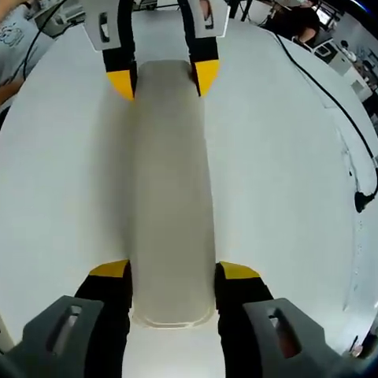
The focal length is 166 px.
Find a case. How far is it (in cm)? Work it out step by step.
Pixel: (168, 189)
Opposite edges: (133, 195), (210, 192)
Span in pixels = √((210 − 133)² + (195 − 192)²) = 77 px
Physical span ≈ 5.0 cm
Distance from the camera = focal length × physical span / span in pixels = 166 × 5.0 / 77 = 10.8 cm
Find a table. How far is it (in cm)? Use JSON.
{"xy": [279, 197], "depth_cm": 14.1}
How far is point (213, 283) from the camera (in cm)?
9.0
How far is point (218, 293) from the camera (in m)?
0.081
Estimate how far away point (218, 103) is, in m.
0.161
